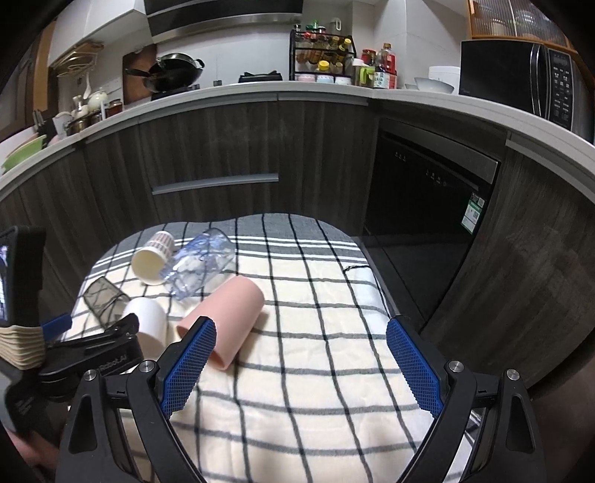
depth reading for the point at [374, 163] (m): 0.869
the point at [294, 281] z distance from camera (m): 0.363
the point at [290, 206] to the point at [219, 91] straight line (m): 0.581
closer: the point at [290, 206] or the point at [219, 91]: point at [219, 91]
